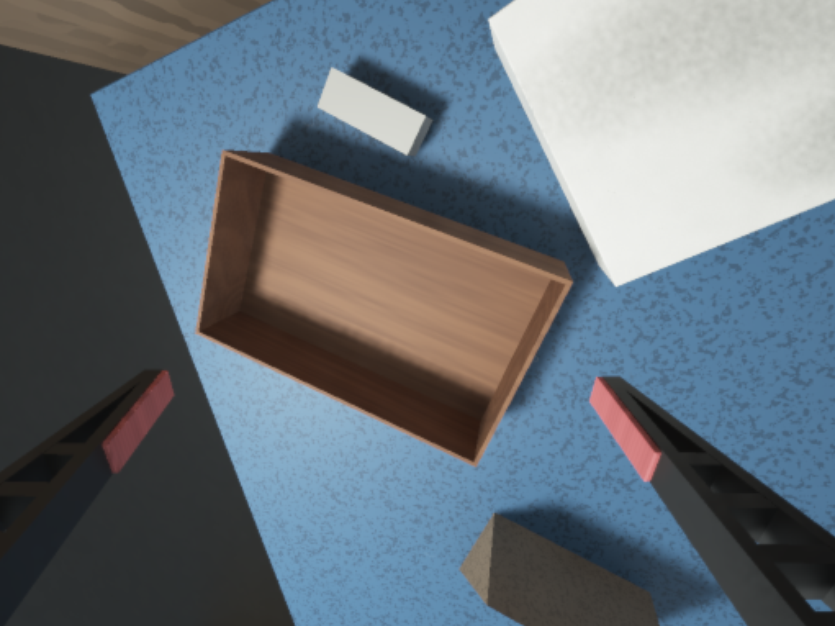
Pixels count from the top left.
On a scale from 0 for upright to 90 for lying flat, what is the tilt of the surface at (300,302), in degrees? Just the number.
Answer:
90
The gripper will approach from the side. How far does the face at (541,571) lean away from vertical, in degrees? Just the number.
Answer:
0
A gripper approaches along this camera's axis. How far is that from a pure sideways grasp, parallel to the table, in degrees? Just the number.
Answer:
68
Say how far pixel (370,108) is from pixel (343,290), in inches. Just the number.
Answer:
5
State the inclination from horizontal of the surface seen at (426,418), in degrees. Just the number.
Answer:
90
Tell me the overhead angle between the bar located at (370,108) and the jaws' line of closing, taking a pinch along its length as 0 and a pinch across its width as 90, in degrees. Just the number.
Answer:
26
